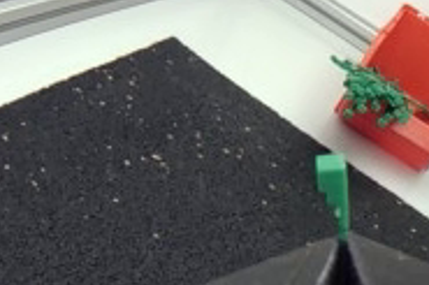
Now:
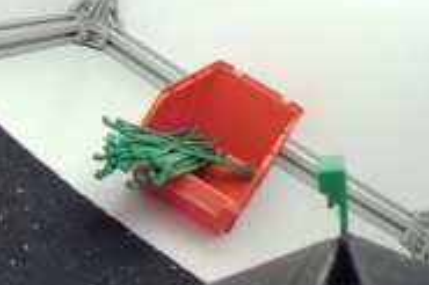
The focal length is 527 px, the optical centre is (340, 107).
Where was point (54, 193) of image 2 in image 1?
[280, 131]
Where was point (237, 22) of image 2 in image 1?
out of view
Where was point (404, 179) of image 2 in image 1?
out of view
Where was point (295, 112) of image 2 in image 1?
out of view
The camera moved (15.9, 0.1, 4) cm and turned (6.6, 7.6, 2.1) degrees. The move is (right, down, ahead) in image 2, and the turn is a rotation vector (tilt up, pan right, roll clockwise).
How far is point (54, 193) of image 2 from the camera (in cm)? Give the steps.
Same point in image 1: (280, 131)
Lens distortion: too large to triangulate
Depth by eye ≈ 46.8 cm
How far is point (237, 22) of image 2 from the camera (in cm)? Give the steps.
Same point in image 1: out of view, so can't triangulate
Depth by eye ≈ 82.8 cm
